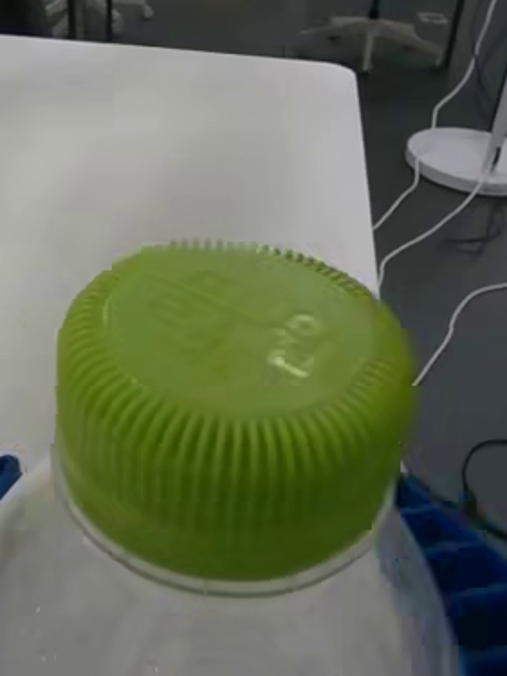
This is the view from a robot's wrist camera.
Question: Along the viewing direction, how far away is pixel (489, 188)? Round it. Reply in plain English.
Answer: Roughly 2.2 metres.

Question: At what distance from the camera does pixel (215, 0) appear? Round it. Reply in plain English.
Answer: Roughly 4.2 metres from the viewpoint.

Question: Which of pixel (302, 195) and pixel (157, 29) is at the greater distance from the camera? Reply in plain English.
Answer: Pixel (157, 29), I'd say.

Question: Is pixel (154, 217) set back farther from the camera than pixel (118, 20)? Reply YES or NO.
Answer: NO

